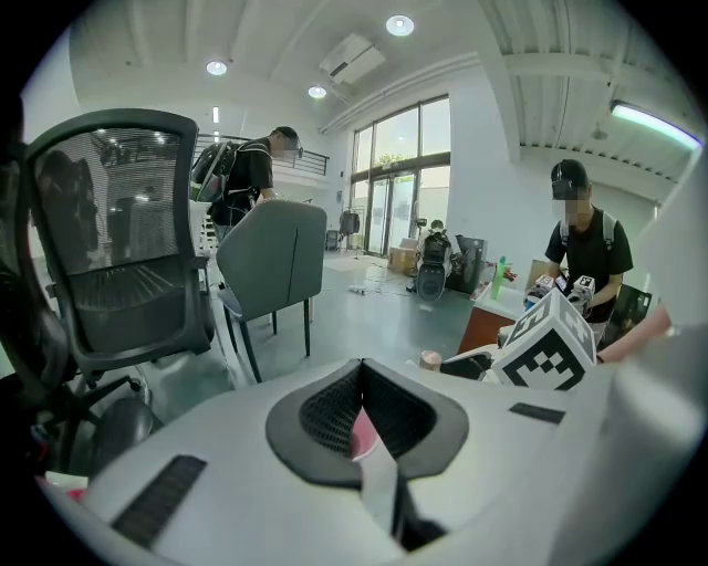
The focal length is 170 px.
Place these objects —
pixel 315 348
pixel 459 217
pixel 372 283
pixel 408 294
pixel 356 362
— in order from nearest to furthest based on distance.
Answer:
pixel 356 362
pixel 315 348
pixel 408 294
pixel 372 283
pixel 459 217

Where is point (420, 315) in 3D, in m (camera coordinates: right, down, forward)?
(0.617, 0.348, 1.506)

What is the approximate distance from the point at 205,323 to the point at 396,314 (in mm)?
1402

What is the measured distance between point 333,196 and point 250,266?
515.1 centimetres

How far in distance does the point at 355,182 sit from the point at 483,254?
159.83 inches

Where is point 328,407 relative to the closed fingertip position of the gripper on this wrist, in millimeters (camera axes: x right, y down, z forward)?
(-22, 10, -40)

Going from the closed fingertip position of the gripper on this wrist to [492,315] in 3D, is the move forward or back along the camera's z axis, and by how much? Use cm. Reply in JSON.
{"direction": "forward", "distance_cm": 52.5}

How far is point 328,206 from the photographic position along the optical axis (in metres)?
5.088

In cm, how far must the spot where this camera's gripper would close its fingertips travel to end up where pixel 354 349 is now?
97.8

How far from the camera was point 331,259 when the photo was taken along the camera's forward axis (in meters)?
3.767

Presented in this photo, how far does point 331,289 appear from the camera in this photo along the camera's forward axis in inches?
78.37

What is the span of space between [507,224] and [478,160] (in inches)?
51.15

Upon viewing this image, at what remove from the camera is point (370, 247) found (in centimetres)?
467.7

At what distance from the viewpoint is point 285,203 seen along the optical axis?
454 millimetres

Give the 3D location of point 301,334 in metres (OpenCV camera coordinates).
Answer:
(-0.377, 0.385, 1.096)

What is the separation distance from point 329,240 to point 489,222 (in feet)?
13.780

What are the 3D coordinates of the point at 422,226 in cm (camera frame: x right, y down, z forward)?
(117.8, -94.8, 278.8)

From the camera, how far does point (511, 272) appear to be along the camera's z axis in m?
2.053

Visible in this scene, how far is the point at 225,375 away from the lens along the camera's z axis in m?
0.658

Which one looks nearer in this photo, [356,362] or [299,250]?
[356,362]

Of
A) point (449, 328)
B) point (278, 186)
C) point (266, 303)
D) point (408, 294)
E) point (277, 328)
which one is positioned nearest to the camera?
point (266, 303)

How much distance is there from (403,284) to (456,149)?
2.912m

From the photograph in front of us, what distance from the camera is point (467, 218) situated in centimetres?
266.0

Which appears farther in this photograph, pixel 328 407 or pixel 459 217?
pixel 459 217

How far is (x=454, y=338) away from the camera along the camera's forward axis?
1150 mm

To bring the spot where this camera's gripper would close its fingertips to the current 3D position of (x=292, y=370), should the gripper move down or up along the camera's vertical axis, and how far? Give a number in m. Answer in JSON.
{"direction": "down", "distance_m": 0.430}
